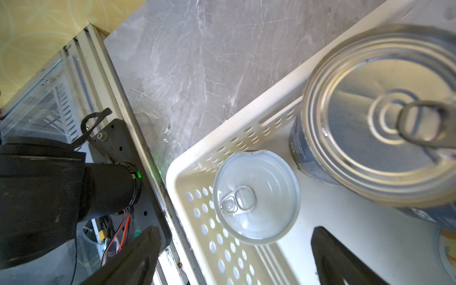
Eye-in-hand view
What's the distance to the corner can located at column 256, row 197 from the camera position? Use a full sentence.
From where the picture was taken, the corner can located at column 256, row 197 is about 13.9cm away.
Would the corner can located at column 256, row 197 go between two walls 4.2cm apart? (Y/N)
N
